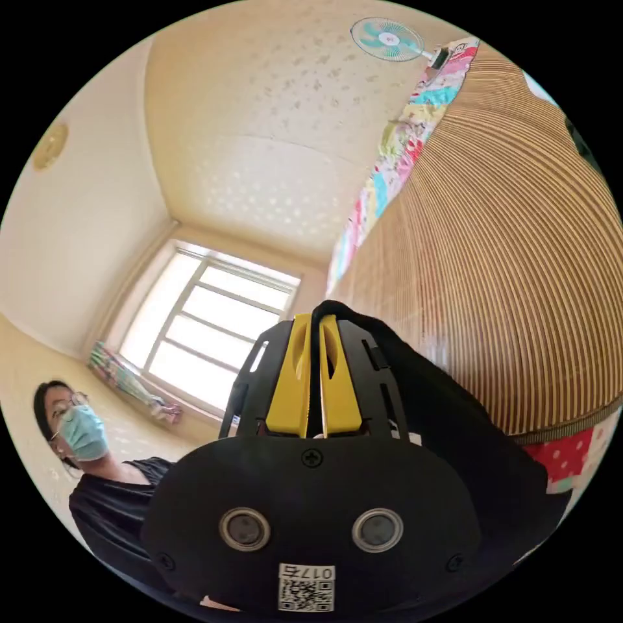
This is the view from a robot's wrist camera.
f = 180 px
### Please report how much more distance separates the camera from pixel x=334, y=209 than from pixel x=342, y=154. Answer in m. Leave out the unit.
0.49

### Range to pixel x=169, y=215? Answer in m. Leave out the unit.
2.03

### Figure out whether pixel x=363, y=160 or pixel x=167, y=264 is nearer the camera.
pixel x=363, y=160

